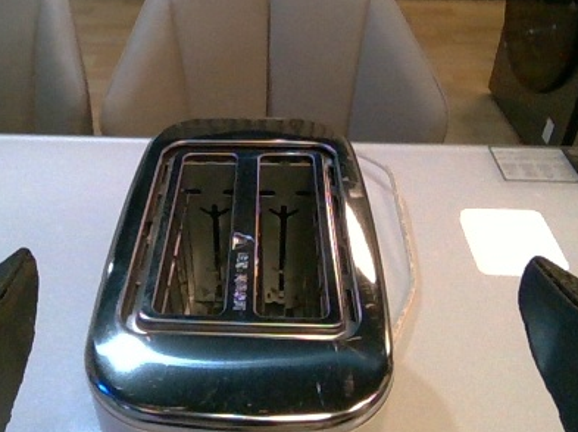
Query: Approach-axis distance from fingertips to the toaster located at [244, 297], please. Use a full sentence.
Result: The forward distance from the fingertips along the gripper's pointing direction to the toaster located at [244, 297] is 149 mm.
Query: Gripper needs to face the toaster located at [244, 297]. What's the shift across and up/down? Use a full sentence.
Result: To aim the arm at the toaster located at [244, 297], jog it 0 mm to the left and 154 mm down.
